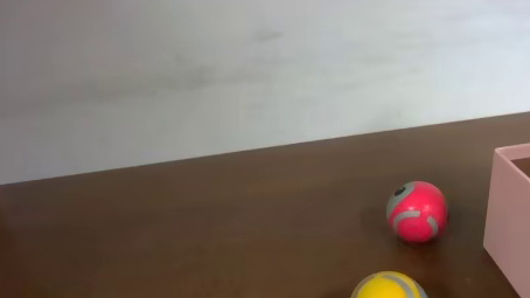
The red ball narrower than 4 in?
a) Yes b) No
=> a
Choose right or left: which way should the red ball move to be centred horizontally in this photo?
a) right b) left
=> b
